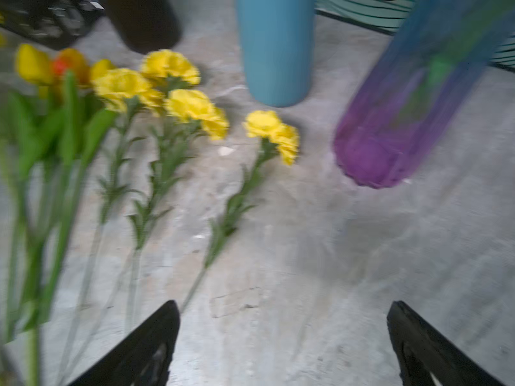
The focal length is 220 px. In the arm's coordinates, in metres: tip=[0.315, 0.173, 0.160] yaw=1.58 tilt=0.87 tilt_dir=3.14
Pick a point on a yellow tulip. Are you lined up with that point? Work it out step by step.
Yellow tulip: pixel (34, 71)
Where the gripper would land if lowered vertically: (279, 300)
Gap right in the picture ≈ -0.323 m
Gap up in the picture ≈ 0.249 m
Picture right, in the arm's axes = (cos(yaw), sin(yaw)) = (cos(1.58), sin(1.58)) = (-0.009, 1.000)
Picture up, in the arm's axes = (-sin(yaw), cos(yaw)) = (-1.000, -0.009)
Move = gap right * picture right + gap up * picture up = -0.323 * (-0.009, 1.000) + 0.249 * (-1.000, -0.009) = (-0.246, -0.325) m
Target = tip + move = (0.315, 0.173) + (-0.246, -0.325) = (0.069, -0.152) m
Distance to move = sqrt((-0.246)^2 + (-0.325)^2) = 0.408 m
Lined up (within 0.02 m)? 0.408 >= 0.02, so no
